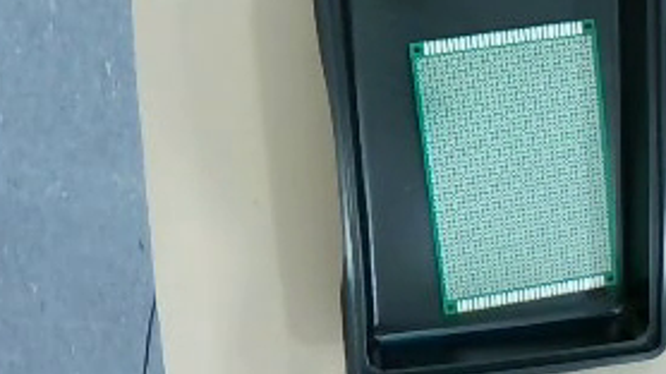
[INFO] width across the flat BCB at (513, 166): 0.078 metres.
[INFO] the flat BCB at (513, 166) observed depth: 0.361 metres.
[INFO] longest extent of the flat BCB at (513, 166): 0.117 metres.
